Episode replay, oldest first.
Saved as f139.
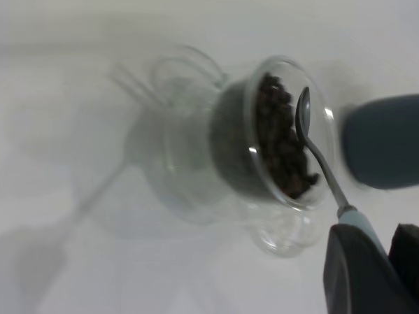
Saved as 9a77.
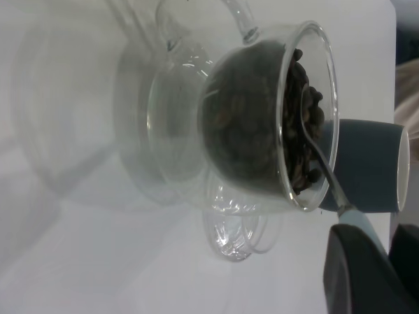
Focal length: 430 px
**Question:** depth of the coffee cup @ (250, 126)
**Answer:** Roughly 0.183 meters.

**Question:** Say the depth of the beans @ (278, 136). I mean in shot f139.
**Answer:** It's 0.248 meters away.

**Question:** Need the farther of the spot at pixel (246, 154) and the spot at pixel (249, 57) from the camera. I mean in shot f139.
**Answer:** The spot at pixel (249, 57) is deeper.

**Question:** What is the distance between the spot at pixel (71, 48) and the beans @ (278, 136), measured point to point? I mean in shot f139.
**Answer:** Just about 0.128 meters.

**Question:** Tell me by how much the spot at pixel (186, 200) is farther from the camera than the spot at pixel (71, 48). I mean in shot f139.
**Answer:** I'd say 0.043 meters.

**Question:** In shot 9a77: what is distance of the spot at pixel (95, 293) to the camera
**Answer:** The depth is 0.207 meters.

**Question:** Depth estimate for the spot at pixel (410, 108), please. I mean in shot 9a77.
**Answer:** Somewhere near 0.957 meters.

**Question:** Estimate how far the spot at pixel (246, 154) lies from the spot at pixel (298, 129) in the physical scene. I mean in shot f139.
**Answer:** Just about 0.053 meters.

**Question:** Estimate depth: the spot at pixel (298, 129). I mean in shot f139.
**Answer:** About 0.261 meters.

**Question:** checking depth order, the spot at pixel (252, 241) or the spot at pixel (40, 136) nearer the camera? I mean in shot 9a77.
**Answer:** The nearer one is the spot at pixel (40, 136).

